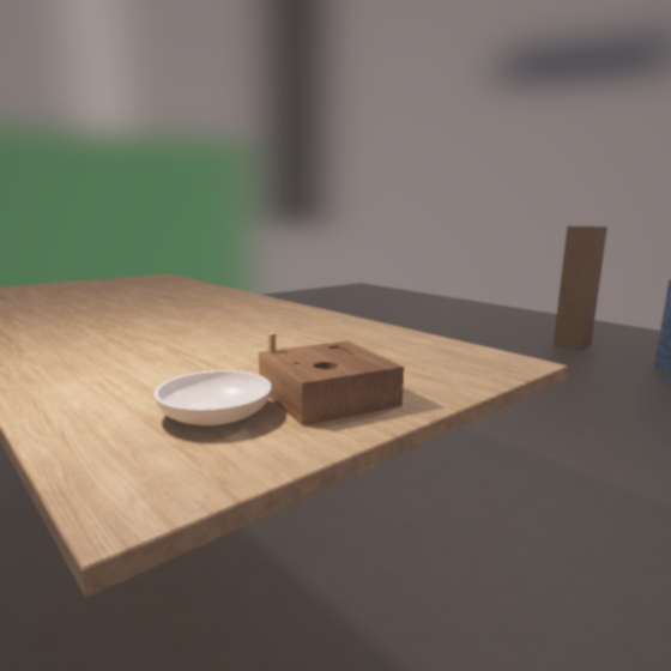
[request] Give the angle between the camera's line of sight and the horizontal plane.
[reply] 14°
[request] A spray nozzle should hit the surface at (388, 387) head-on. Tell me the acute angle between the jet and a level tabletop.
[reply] 0°
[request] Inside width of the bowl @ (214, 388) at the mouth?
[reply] 15.3 centimetres
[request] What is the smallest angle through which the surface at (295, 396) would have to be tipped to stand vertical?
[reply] 0°
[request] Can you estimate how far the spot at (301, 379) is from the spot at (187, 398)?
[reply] 19.0 centimetres
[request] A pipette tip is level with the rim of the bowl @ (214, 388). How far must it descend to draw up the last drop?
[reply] 3.5 centimetres
